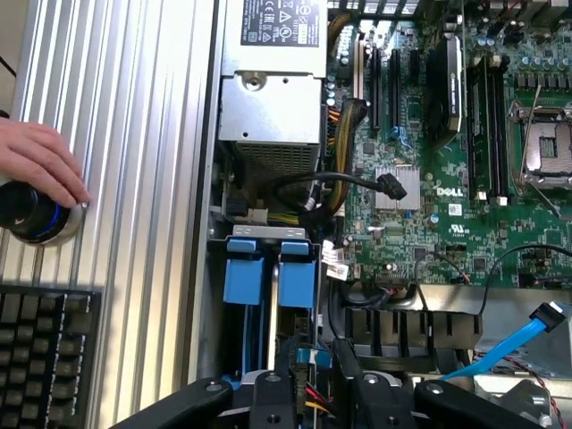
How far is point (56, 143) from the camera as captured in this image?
0.35m

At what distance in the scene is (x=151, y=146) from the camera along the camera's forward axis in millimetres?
400

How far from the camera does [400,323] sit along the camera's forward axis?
10.65 inches

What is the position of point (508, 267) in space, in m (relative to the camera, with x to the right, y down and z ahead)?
(0.222, 0.049, 0.345)

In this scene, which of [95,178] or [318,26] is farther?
[95,178]

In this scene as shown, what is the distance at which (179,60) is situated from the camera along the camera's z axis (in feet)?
1.36

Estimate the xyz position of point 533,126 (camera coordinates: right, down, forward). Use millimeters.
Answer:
(259, -96, 363)

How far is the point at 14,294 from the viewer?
0.34 meters

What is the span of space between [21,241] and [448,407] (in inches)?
16.68

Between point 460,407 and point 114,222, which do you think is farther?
point 114,222

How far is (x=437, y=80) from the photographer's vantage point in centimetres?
32.6

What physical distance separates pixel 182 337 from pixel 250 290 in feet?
0.64

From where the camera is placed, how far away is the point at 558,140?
36.1 centimetres

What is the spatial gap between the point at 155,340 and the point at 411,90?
1.247 ft

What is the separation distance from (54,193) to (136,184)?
80 millimetres

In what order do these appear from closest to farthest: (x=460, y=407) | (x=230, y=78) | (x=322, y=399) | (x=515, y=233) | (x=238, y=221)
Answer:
(x=460, y=407) → (x=322, y=399) → (x=230, y=78) → (x=238, y=221) → (x=515, y=233)

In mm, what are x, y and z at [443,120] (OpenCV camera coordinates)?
(139, -86, 307)

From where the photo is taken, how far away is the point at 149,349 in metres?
0.36

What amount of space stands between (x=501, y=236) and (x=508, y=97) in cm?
14.9

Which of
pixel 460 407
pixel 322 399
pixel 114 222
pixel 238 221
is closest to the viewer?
pixel 460 407

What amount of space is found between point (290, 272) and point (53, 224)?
0.28 metres

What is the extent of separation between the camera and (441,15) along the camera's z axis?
354 millimetres

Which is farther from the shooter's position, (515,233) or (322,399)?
(515,233)
